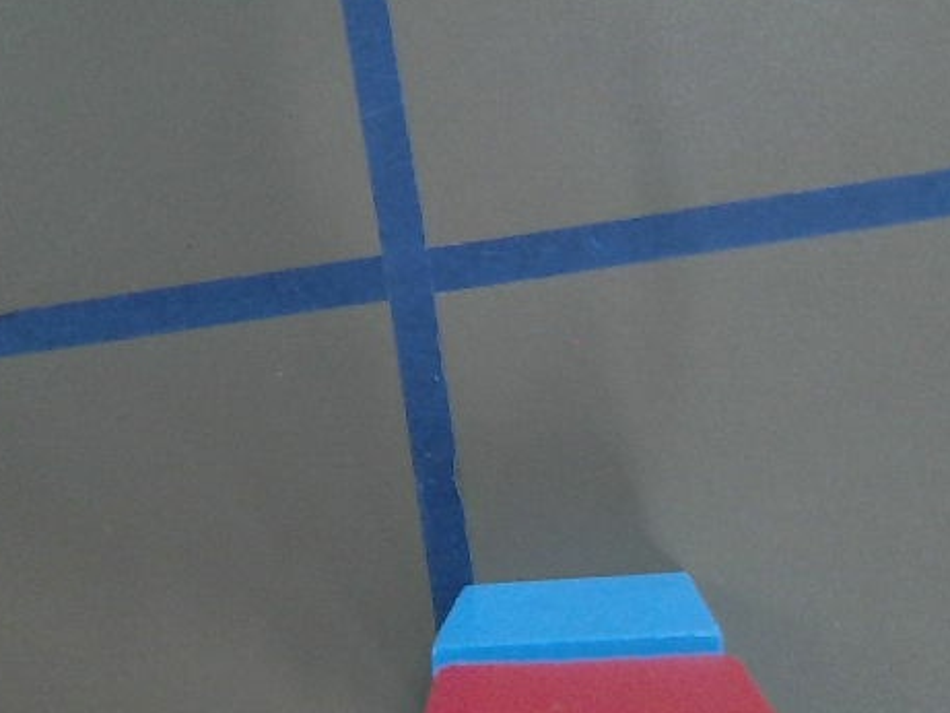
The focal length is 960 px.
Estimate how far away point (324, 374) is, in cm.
21.5
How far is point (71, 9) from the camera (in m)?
0.214
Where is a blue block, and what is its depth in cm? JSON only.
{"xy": [627, 615], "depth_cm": 18.1}
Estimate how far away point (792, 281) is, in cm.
20.9
